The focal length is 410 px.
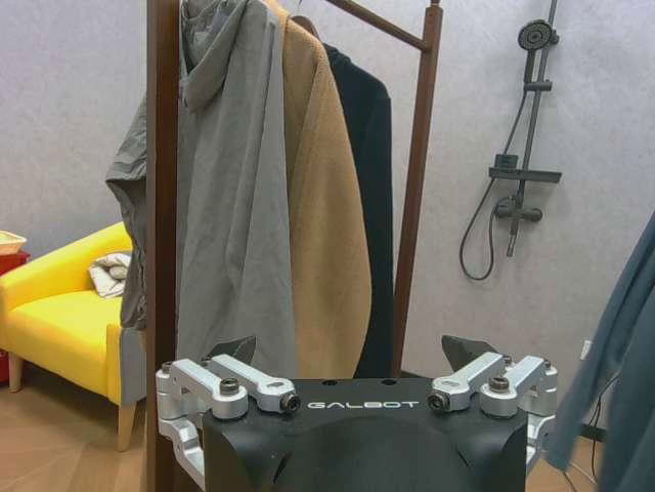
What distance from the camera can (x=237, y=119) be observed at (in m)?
0.563

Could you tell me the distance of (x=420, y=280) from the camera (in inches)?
79.90

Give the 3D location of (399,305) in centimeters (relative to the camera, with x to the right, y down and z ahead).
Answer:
(21.2, 16.1, 122.4)

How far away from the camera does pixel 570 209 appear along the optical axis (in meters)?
1.705

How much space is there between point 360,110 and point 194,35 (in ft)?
0.926

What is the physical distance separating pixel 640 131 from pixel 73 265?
7.990 ft

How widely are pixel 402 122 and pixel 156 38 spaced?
1.548m

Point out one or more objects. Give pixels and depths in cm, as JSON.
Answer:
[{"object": "rack post", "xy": [161, 204], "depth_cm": 64.7}]

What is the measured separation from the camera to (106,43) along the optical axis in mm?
2065

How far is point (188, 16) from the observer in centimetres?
61.2

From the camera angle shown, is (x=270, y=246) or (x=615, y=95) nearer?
(x=270, y=246)

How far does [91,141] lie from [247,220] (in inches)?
78.24

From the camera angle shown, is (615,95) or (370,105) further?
(615,95)

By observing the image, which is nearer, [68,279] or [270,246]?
[270,246]

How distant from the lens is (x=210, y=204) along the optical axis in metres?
0.590

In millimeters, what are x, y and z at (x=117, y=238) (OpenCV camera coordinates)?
(-1052, -71, 1988)

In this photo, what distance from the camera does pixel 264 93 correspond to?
50.4 cm

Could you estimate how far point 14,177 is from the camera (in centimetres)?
179.7
